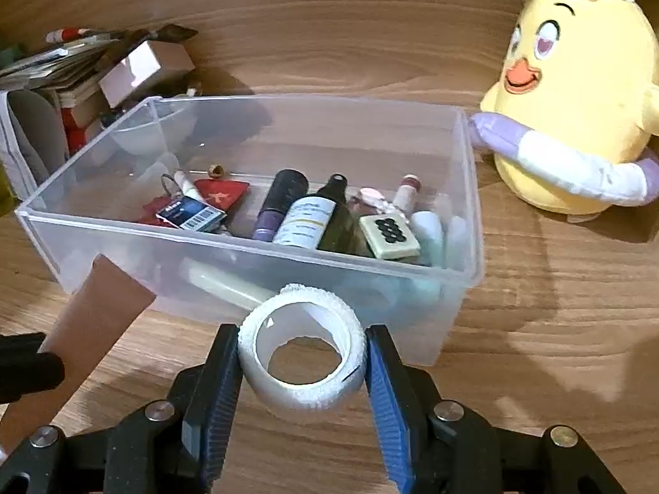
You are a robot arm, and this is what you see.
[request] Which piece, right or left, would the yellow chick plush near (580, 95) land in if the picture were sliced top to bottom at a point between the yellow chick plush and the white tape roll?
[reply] right
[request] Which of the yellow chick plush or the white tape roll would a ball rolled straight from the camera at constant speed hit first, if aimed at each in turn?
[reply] the white tape roll
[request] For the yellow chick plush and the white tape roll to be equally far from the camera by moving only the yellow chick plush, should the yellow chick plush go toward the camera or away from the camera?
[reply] toward the camera
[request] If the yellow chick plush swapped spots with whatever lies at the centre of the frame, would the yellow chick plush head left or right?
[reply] left
